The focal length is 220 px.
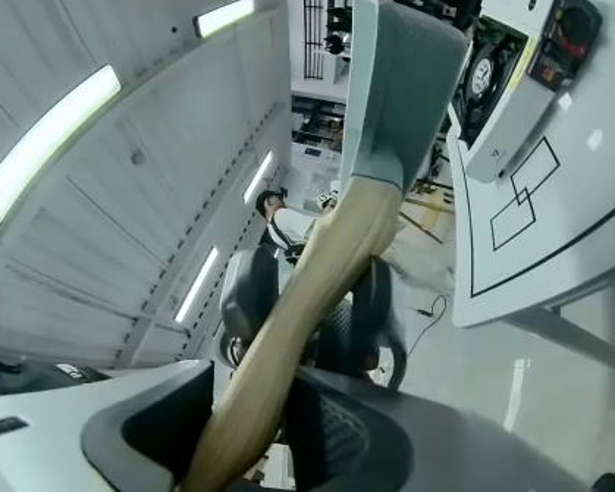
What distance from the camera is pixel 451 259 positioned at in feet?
6.058

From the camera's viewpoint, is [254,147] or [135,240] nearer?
[135,240]

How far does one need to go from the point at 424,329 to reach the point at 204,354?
379.4 cm

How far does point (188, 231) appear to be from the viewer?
2746 mm

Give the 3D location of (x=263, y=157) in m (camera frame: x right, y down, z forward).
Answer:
(-0.801, -1.717, 4.097)

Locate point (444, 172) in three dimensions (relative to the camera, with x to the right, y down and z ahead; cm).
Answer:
(155.4, -81.5, 236.9)

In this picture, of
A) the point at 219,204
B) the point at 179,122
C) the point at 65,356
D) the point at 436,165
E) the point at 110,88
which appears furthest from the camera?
the point at 219,204

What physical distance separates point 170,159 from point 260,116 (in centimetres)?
236.9

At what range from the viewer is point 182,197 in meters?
2.429

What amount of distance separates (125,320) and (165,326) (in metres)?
0.891

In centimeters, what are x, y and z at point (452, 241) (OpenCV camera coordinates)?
(132.0, -4.9, 192.9)

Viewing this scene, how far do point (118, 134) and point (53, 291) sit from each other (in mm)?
1414

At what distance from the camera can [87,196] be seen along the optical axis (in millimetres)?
1178

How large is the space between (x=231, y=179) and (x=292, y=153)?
2.280 meters

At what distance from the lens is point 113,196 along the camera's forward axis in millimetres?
1440

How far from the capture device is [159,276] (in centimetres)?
236.6

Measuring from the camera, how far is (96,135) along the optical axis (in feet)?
3.227

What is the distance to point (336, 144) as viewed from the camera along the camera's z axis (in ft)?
17.105

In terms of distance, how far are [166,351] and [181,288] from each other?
48.99 inches

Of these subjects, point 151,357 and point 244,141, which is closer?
point 151,357

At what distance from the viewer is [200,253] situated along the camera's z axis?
9.924ft

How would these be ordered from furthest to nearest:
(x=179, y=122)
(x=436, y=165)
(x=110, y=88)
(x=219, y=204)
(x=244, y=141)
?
(x=244, y=141), (x=219, y=204), (x=436, y=165), (x=179, y=122), (x=110, y=88)
